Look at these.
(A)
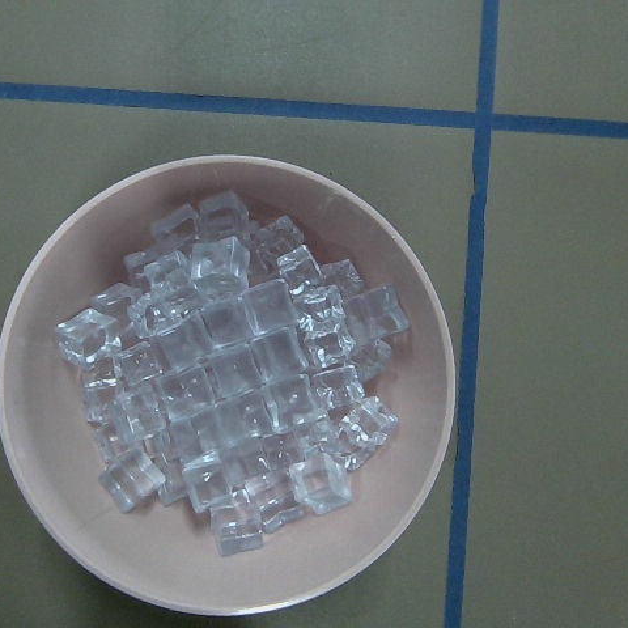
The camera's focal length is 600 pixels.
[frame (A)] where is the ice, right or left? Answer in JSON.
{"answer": "left"}
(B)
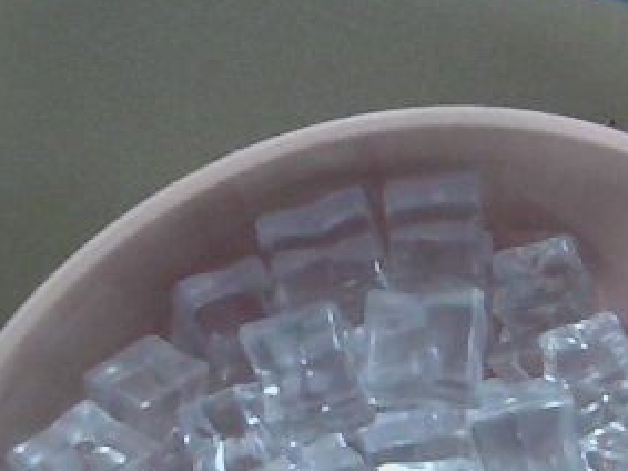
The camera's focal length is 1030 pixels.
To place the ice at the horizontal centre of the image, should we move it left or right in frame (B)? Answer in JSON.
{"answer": "left"}
